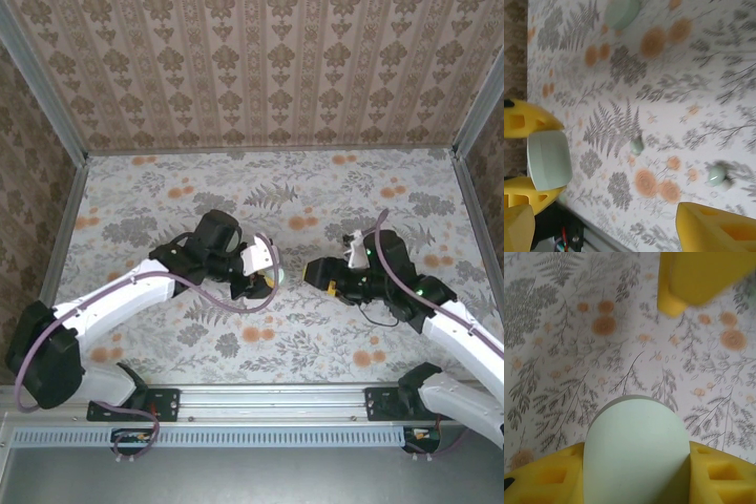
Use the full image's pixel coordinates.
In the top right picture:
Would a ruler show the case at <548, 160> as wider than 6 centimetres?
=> nope
